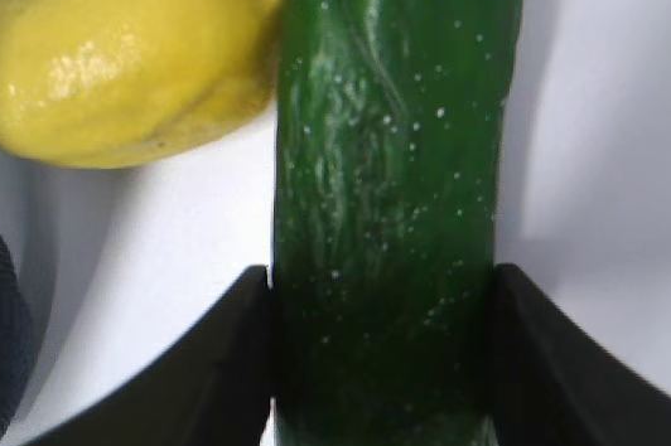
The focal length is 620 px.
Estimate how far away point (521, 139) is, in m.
0.138
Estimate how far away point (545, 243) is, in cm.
14.3
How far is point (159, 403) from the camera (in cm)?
7.4
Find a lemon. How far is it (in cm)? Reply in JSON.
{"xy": [120, 32], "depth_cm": 11.1}
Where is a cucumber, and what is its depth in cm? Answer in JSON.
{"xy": [390, 151], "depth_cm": 9.8}
